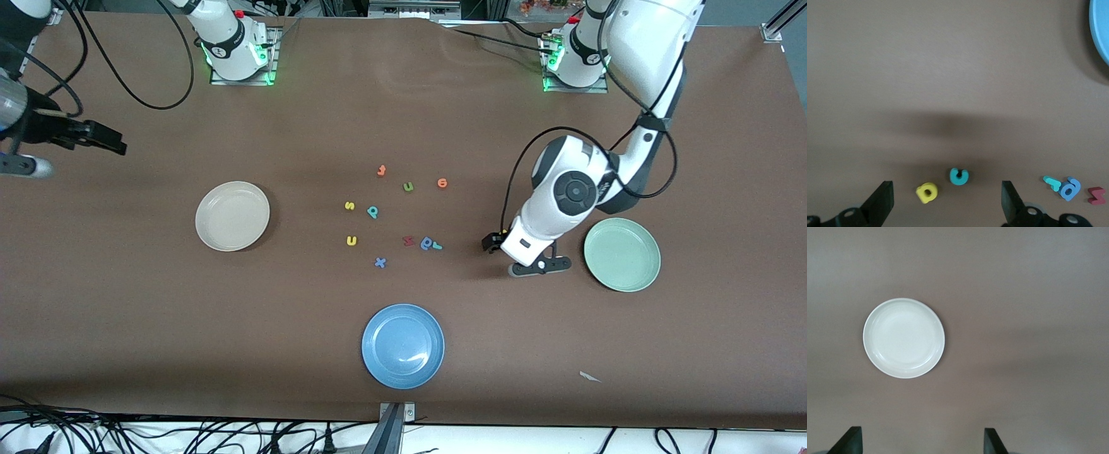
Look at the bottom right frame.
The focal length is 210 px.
| the beige plate at (904, 338) lateral position vs fingertips | left: 7.2 centimetres |
| TCP to the beige plate at (904, 338) along tool axis | 36.8 centimetres |
| Wrist-cam up/down from the gripper axis toward the beige plate at (904, 338) | up |
